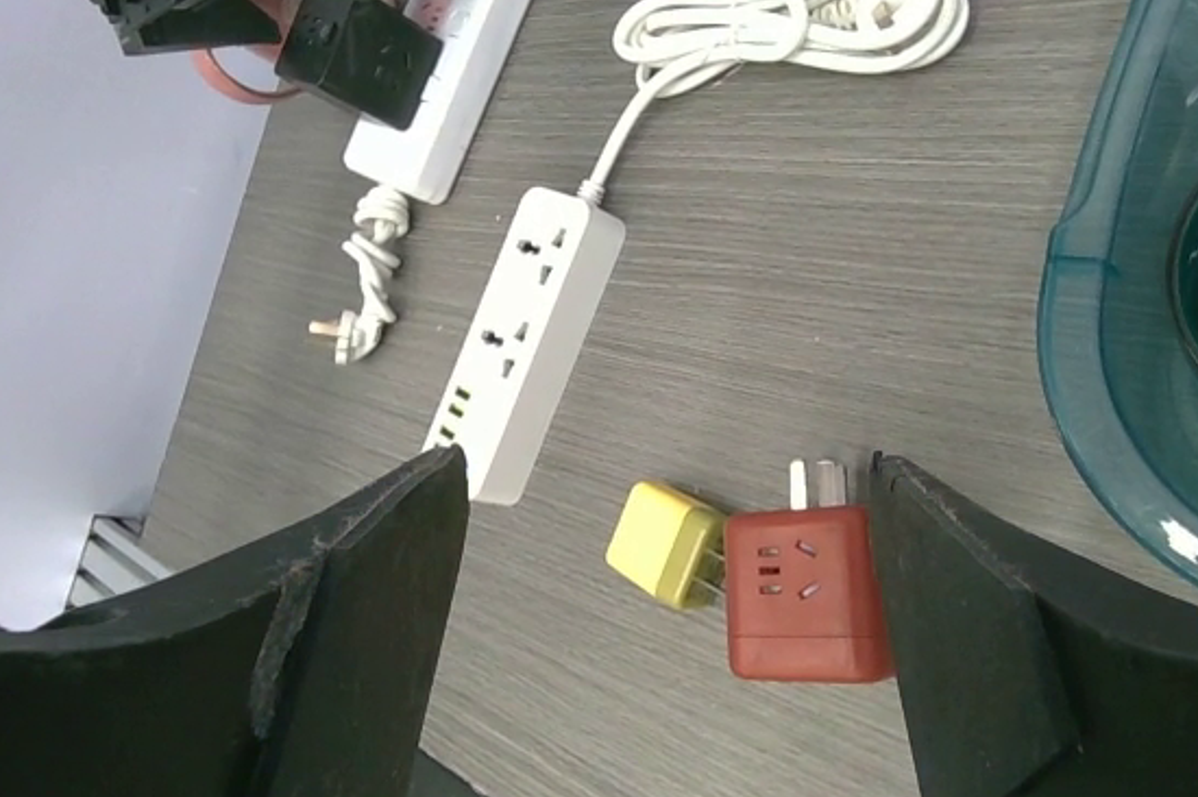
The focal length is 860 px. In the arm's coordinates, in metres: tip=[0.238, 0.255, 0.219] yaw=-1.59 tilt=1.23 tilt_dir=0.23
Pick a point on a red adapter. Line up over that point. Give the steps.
Red adapter: at (804, 591)
Going straight down, the gripper lands at: (983, 549)
Gap right in the picture ≈ -0.045 m
Gap up in the picture ≈ -0.016 m
Picture right, in the arm's axes = (cos(yaw), sin(yaw)) = (cos(-1.59), sin(-1.59)) = (-0.019, -1.000)
Picture up, in the arm's axes = (-sin(yaw), cos(yaw)) = (1.000, -0.019)
Move = gap right · picture right + gap up · picture up = -0.045 · (-0.019, -1.000) + (-0.016) · (1.000, -0.019) = (-0.015, 0.045) m
New position = tip + move = (0.238, 0.255) + (-0.015, 0.045) = (0.223, 0.300) m
Length of the move = √((-0.015)² + 0.045²) = 0.047 m
Lined up already (within 0.02 m)? 0.047 ≥ 0.02, so no
